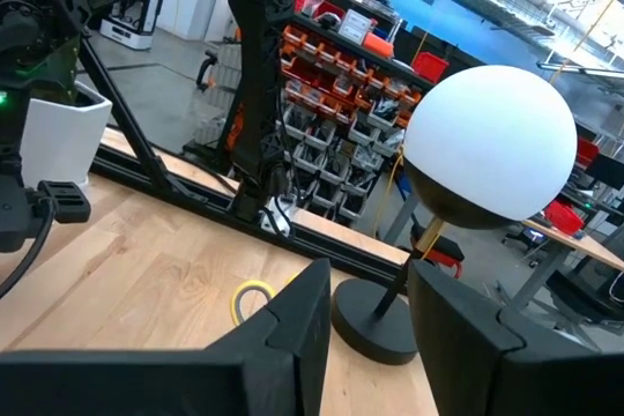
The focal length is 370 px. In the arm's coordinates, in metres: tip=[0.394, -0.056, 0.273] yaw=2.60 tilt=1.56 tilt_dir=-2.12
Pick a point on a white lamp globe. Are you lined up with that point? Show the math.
White lamp globe: pixel (489, 142)
Going straight down, the gripper lands: below the image
Error right in the image ~ 0.153 m
Error up in the image ~ 0.303 m
Image right, in the arm's axes = (cos(yaw), sin(yaw)) = (cos(2.60), sin(2.60)) = (-0.857, 0.516)
Image up, in the arm's axes = (-sin(yaw), cos(yaw)) = (-0.516, -0.857)
Move = error right * image right + error up * image up = 0.153 * (-0.857, 0.516) + 0.303 * (-0.516, -0.857) = (-0.287, -0.181) m
Target = tip + move = (0.394, -0.056) + (-0.287, -0.181) = (0.107, -0.237) m
Distance to move = sqrt((-0.287)**2 + (-0.181)**2) = 0.339 m
Lined up (within 0.02 m)? 0.339 >= 0.02, so no
